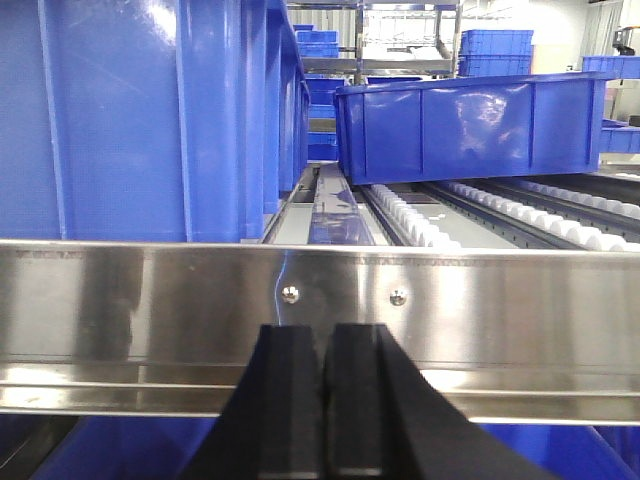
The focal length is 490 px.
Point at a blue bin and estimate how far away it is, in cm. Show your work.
Location: (492, 125)
Edges: (339, 135), (601, 121)
Size in the image = √((601 − 339)² + (135 − 121)²) = 262 px
Actual size ≈ 44.2 cm
Distance = focal length × actual size ÷ size in the image = 490 × 44.2 ÷ 262 = 82.7 cm
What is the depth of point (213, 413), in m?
0.258
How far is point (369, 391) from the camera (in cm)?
8.8
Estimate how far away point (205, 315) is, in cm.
26.2
